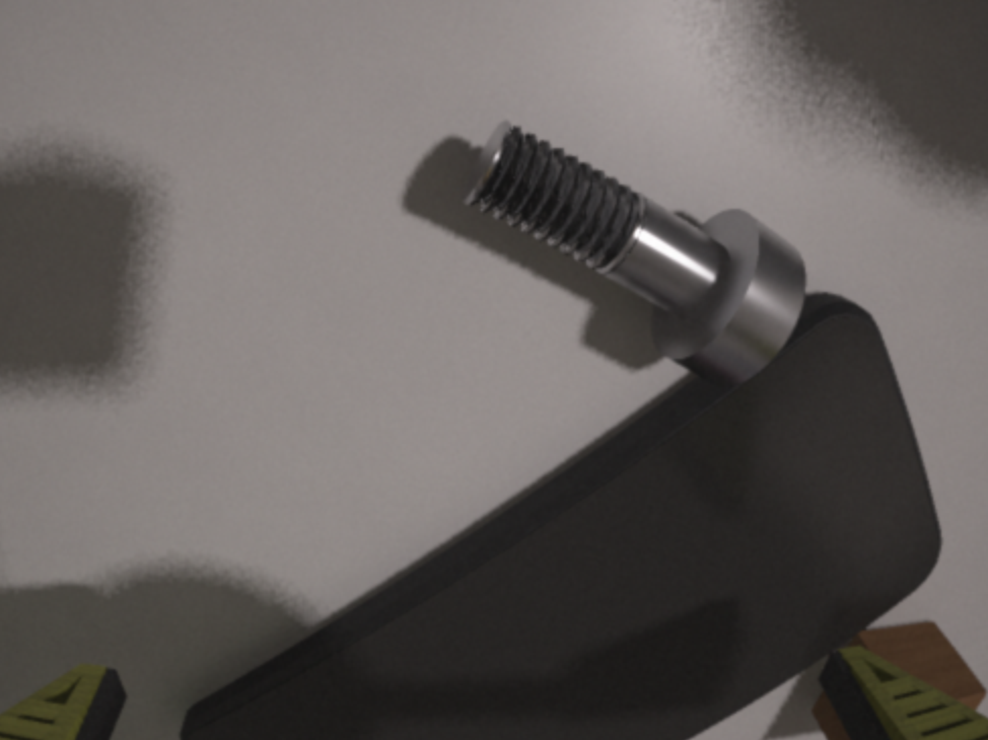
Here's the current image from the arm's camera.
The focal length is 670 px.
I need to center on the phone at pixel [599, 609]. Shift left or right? Right
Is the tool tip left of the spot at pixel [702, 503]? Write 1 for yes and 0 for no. 1
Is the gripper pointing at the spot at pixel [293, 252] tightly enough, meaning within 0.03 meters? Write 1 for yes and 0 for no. 0
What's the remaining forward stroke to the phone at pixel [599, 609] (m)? Roughly 0.023 meters
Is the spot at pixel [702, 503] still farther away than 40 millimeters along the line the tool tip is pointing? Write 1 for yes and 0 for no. 0
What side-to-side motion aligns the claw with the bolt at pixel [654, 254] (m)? Right by 0.018 meters
